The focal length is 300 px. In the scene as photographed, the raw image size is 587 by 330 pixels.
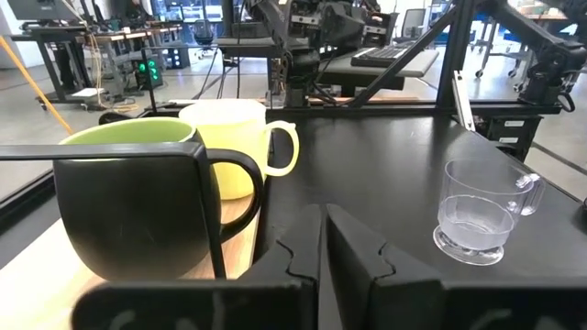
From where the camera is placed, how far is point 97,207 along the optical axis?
16.6 centimetres

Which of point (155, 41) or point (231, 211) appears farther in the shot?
point (155, 41)

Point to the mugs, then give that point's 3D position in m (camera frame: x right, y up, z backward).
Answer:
(138, 211), at (-0.090, -0.025, -0.170)

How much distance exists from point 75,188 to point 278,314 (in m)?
0.176

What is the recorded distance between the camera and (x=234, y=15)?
1175 mm

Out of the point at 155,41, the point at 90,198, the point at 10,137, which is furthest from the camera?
the point at 155,41

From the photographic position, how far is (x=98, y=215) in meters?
0.168

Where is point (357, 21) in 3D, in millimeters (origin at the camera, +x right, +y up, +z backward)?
(100, 240, -483)

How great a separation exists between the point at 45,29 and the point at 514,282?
4704 mm

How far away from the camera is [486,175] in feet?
0.988

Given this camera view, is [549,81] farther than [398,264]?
Yes

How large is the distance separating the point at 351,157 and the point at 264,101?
1.172ft

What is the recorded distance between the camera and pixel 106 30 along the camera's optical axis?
3728 mm

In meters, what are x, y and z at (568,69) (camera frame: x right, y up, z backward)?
(0.606, 0.220, -0.654)

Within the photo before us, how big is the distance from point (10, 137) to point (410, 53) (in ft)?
12.535

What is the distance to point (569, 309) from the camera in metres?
0.036

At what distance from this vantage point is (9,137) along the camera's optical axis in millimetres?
2896

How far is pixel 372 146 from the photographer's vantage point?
0.550 meters
